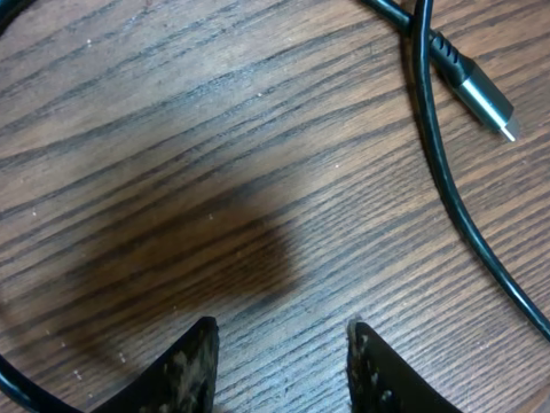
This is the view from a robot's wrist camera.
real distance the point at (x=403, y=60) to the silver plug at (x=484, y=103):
2.8 cm
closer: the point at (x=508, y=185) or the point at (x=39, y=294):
the point at (x=39, y=294)
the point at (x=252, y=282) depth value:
11.4 cm
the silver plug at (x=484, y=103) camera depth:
11.3 cm
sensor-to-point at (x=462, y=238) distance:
12.4 cm
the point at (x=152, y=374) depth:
6.5 cm
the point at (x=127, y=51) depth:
10.1 cm
